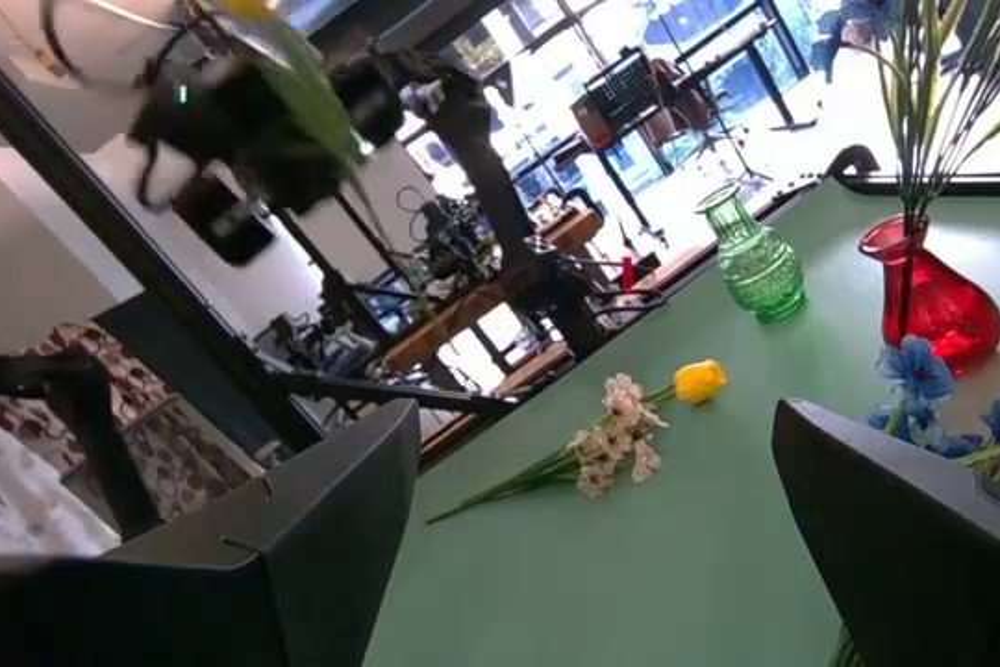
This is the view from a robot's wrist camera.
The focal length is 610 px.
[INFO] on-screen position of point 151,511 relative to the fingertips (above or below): below
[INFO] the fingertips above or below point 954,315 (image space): below
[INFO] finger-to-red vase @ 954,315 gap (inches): 14.3
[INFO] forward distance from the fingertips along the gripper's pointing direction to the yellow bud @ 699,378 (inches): 15.4
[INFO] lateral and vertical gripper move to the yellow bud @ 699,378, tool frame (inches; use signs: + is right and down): [4.6, 6.9]
